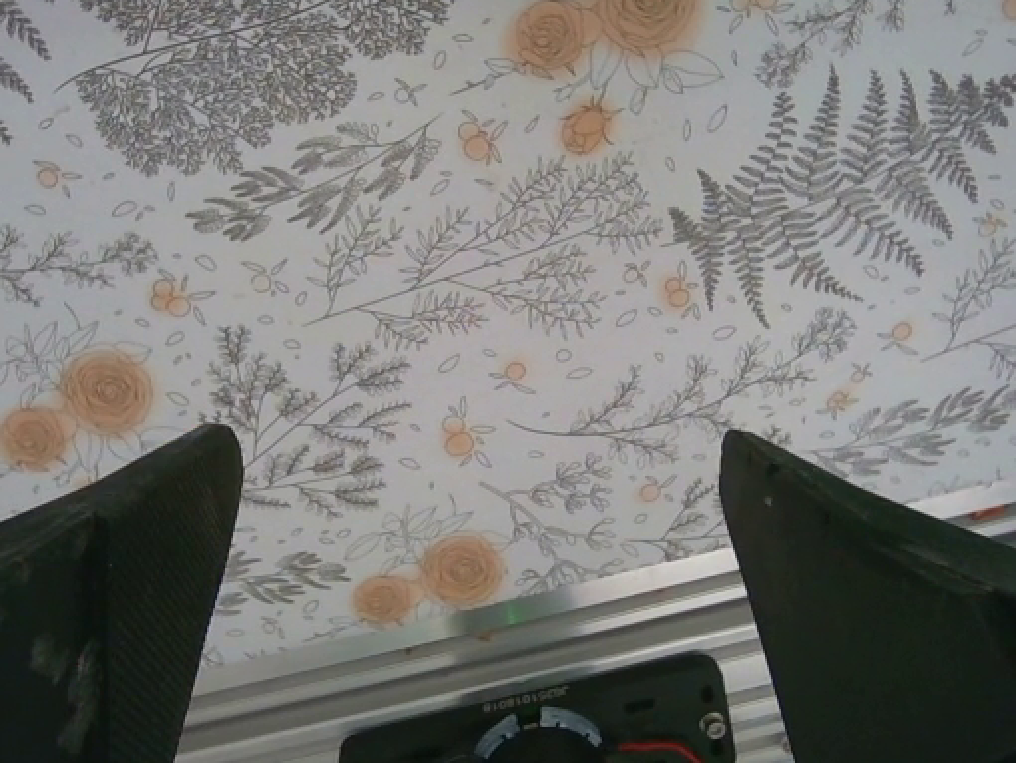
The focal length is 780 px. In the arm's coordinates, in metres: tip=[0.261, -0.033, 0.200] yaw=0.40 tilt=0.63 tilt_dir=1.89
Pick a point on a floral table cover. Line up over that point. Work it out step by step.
Floral table cover: pixel (423, 184)
Spot straight below the gripper: (457, 283)
Error right in the image: about -0.013 m
Error up in the image: about 0.043 m
Image right, in the arm's axes = (cos(yaw), sin(yaw)) = (cos(0.40), sin(0.40)) = (0.921, 0.389)
Image up, in the arm's axes = (-sin(yaw), cos(yaw)) = (-0.389, 0.921)
Move = error right * image right + error up * image up = -0.013 * (0.921, 0.389) + 0.043 * (-0.389, 0.921) = (-0.029, 0.035) m
Goal = tip + move = (0.261, -0.033) + (-0.029, 0.035) = (0.232, 0.002) m
Length of the move = sqrt((-0.029)^2 + 0.035^2) = 0.045 m
Lined up before moving (within 0.02 m)? 0.045 >= 0.02, so no
